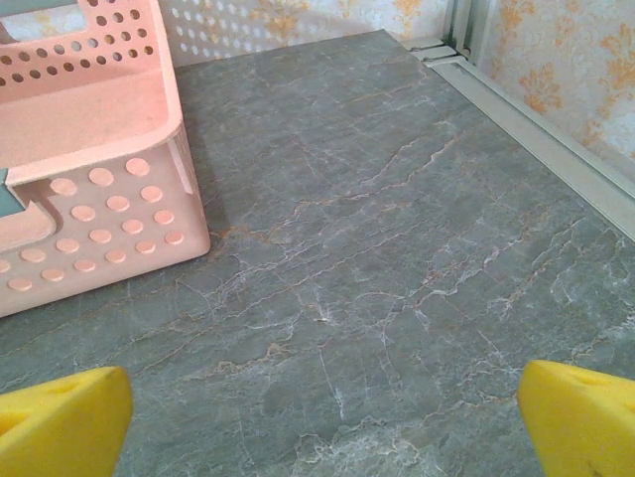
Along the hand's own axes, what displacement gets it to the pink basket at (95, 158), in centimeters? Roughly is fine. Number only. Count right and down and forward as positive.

[-9, -4, 7]

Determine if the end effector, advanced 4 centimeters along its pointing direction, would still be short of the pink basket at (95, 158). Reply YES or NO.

YES

